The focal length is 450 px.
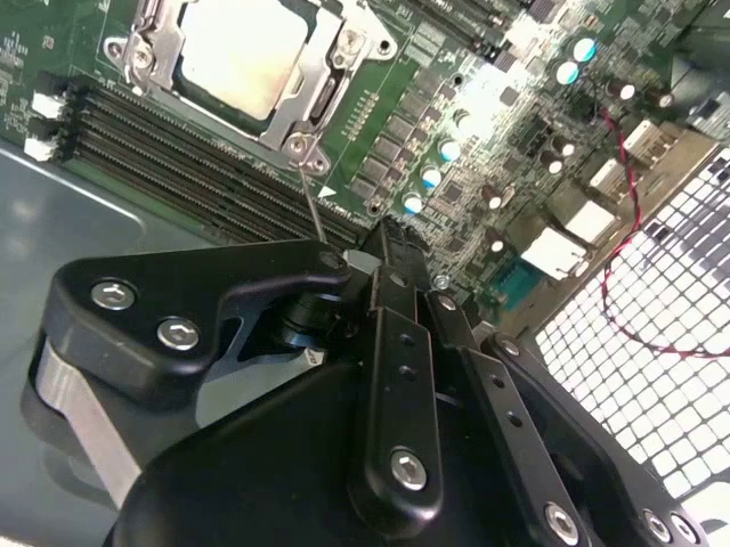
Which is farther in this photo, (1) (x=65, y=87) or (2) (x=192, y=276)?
(1) (x=65, y=87)

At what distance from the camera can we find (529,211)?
0.20 meters

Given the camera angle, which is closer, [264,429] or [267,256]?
[264,429]

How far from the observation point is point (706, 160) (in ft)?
0.52

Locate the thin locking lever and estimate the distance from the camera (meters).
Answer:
(310, 194), 0.209 meters

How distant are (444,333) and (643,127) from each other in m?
0.13

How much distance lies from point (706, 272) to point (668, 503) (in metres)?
0.09

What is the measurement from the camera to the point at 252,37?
0.559ft

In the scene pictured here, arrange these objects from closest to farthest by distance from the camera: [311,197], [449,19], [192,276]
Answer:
[192,276], [449,19], [311,197]

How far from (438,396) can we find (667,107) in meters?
0.16

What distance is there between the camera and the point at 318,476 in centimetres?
6.3

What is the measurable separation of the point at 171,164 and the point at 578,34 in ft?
0.58

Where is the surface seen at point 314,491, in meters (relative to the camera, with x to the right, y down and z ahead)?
(-0.007, 0.030, 0.060)

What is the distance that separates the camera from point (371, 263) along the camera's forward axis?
13.2 centimetres

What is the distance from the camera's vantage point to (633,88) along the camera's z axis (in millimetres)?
169

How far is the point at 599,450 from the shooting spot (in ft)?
0.30

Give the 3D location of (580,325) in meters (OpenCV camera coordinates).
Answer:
(0.086, 0.021, 0.178)

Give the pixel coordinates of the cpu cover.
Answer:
[329, 92]

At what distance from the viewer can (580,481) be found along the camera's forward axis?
90mm
